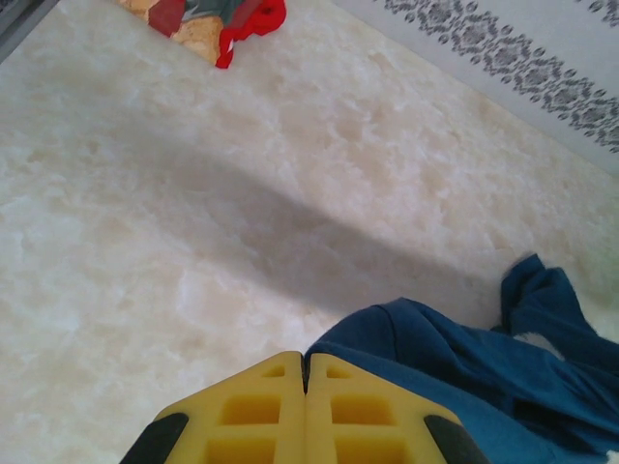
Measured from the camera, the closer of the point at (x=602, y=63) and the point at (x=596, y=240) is the point at (x=602, y=63).
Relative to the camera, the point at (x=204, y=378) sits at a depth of 33.9 centimeters.
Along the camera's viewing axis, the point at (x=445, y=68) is 59.4 centimeters out.
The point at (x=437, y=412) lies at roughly 6.5 centimeters from the camera.
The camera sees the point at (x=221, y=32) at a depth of 42.1 centimeters.
